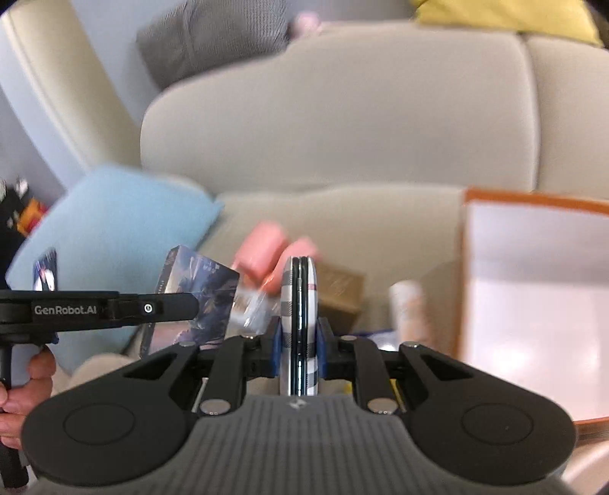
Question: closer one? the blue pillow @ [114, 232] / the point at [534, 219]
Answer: the point at [534, 219]

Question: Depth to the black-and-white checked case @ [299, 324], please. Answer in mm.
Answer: 115 millimetres

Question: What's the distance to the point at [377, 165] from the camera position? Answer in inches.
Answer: 18.4 inches

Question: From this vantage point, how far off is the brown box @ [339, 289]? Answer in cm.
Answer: 27.9 centimetres

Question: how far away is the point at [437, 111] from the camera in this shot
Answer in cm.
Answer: 37.0 centimetres

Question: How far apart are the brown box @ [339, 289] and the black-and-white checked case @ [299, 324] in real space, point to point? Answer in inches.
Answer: 6.7 inches

